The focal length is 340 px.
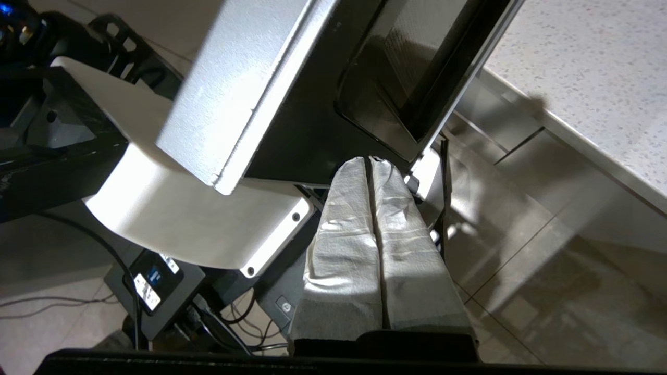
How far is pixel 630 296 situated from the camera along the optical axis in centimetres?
84.9

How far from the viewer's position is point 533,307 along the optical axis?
935 millimetres

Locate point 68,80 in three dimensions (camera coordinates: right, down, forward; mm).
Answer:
(-178, -72, 222)

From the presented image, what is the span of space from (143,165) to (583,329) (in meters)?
1.120

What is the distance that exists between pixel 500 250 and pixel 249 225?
844mm

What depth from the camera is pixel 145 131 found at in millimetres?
234

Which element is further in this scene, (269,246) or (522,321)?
(522,321)

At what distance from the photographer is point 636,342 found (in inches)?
33.47

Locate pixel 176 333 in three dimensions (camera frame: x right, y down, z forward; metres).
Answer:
(-0.211, 0.194, 0.445)

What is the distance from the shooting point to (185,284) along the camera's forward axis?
16.28 inches

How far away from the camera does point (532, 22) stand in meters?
0.311

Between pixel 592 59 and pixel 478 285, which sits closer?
pixel 592 59

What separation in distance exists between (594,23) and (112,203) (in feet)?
1.364

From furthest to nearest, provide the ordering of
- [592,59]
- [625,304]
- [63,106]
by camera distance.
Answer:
[625,304]
[592,59]
[63,106]

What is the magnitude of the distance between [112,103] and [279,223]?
21.3 cm

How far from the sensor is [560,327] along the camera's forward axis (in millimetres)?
913

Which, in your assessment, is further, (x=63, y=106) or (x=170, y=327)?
(x=170, y=327)

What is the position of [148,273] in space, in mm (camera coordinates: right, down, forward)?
(-244, 111, 436)

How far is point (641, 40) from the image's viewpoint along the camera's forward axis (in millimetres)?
285

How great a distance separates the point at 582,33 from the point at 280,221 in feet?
1.163

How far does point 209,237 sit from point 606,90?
38.3 cm

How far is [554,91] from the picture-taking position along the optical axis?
307mm

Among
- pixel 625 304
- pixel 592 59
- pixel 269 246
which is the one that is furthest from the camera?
pixel 625 304
